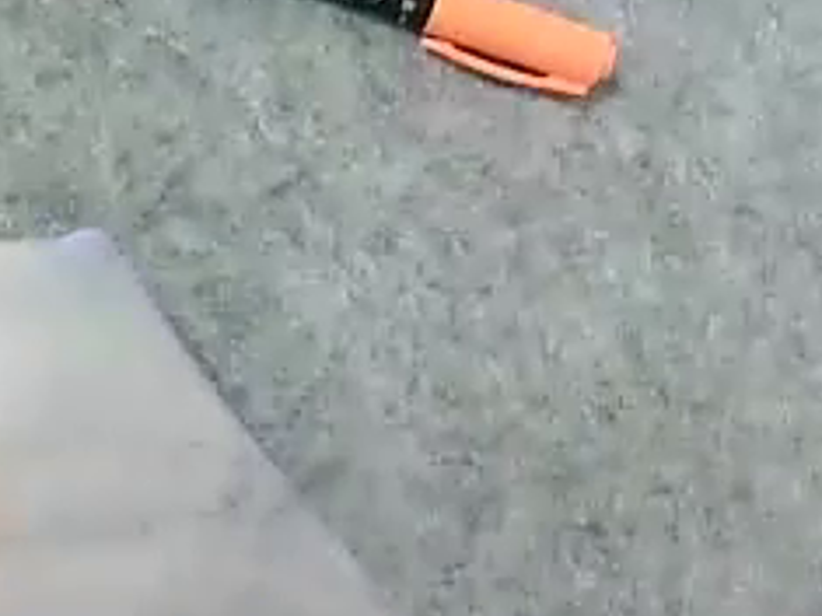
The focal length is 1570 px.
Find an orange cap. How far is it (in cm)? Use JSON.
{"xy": [484, 29], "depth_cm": 32.8}
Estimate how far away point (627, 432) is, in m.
0.32
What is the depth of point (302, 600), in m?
0.27
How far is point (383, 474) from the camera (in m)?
0.30
